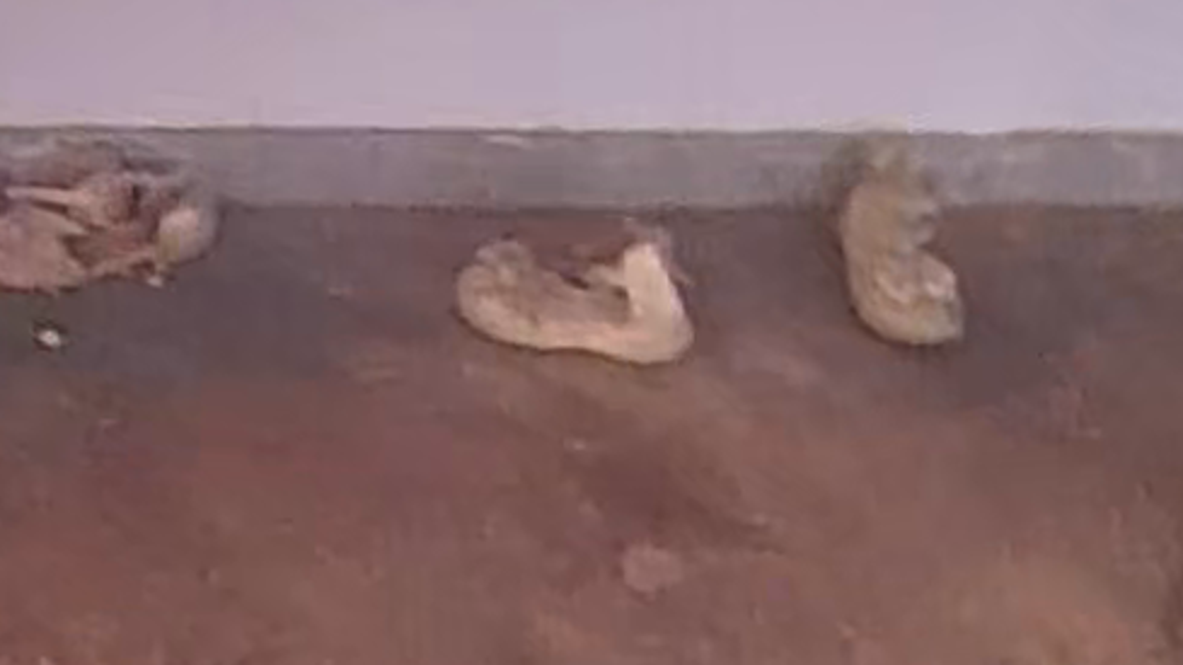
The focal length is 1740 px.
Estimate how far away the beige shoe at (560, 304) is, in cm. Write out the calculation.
Opposite edges: (454, 309), (687, 304)
Physical size parallel to the image plane ≈ 19.4 cm
Size in pixels = √((687 - 454)² + (309 - 304)²) = 233 px
Distance = focal length × physical size / size in pixels = 1740 × 19.4 / 233 = 144.9 cm
